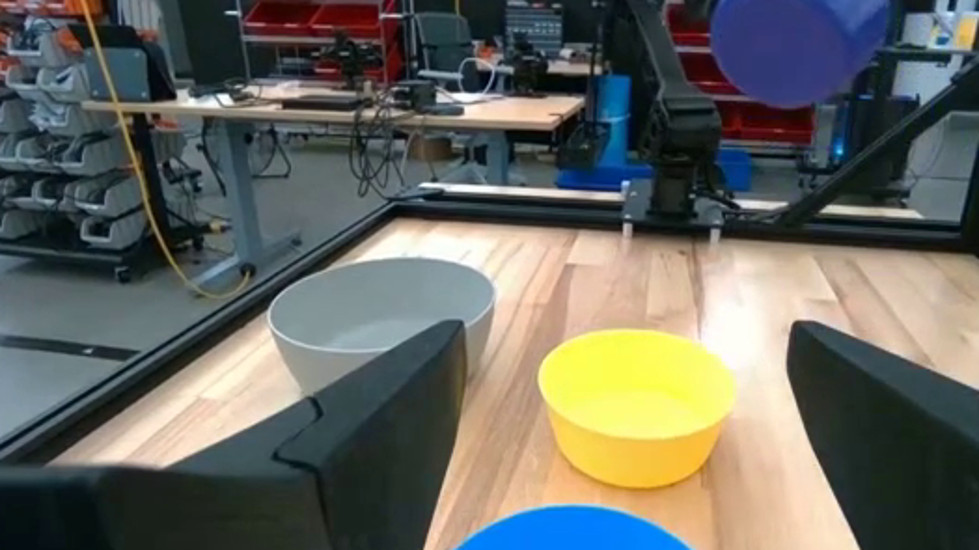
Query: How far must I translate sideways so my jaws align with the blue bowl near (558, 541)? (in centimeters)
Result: left 1.9 cm
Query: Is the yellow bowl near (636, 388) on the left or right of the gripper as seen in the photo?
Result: right
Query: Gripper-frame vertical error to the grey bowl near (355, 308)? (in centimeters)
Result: down 15.5 cm
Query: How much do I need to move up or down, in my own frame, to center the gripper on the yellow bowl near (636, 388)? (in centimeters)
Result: down 17.9 cm
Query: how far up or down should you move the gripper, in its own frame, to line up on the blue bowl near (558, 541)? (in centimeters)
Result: down 15.3 cm
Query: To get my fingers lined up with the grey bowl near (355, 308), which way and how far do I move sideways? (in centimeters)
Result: left 18.9 cm
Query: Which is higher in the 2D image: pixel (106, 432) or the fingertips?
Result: the fingertips
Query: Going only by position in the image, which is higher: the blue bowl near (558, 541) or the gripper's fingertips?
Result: the gripper's fingertips
